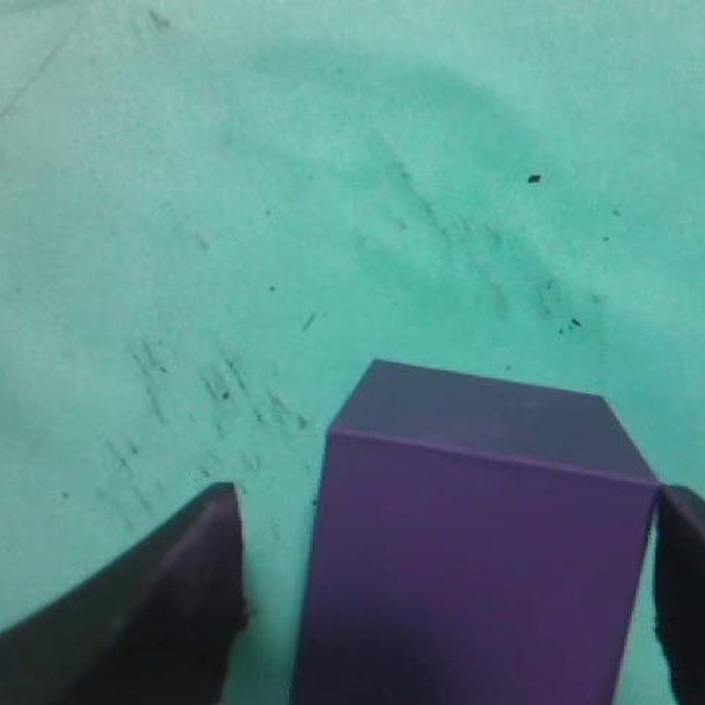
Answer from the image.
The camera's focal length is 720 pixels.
[INFO] lens-to-small matte purple cube block at (475,558) distance: 12.0 cm.
[INFO] Fingers up or down in cam image for the small matte purple cube block at (475,558): Down.
[INFO] the small matte purple cube block at (475,558) lateral offset from the fingertips: Right: 0.5 cm.
